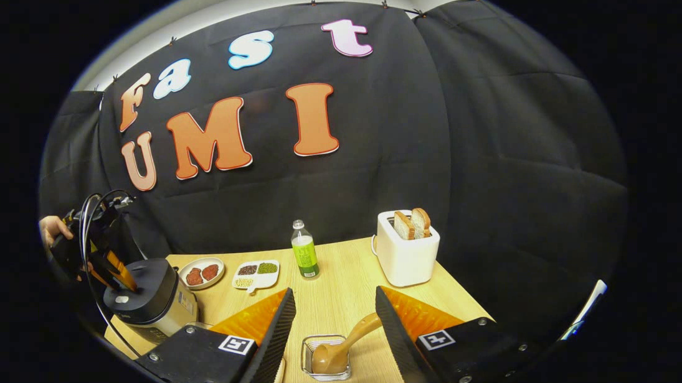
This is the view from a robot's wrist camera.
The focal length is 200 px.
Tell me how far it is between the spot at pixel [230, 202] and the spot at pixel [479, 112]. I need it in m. 1.075
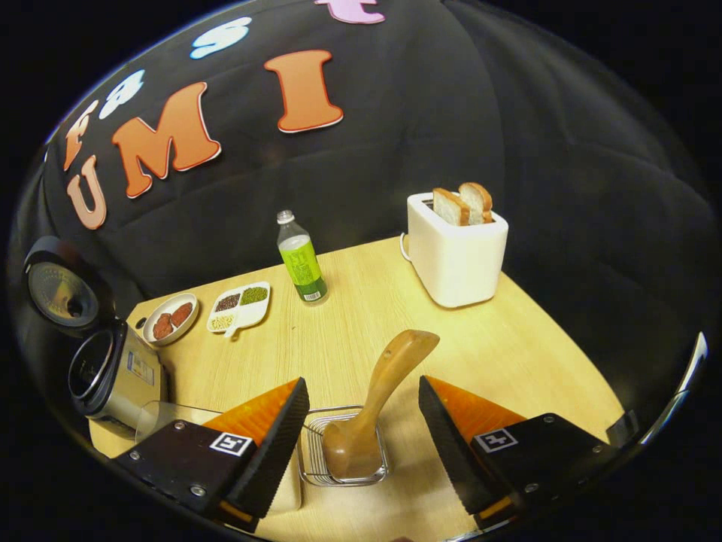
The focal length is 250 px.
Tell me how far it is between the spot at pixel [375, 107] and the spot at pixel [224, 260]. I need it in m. 0.664
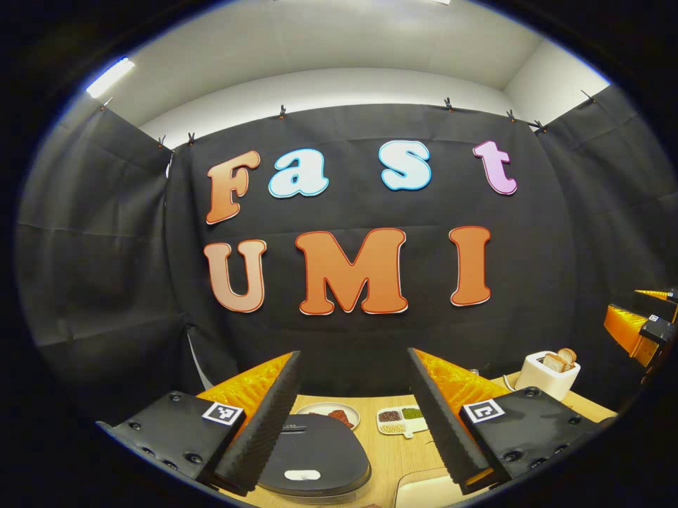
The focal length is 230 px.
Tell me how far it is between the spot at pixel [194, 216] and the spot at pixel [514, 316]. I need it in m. 1.445
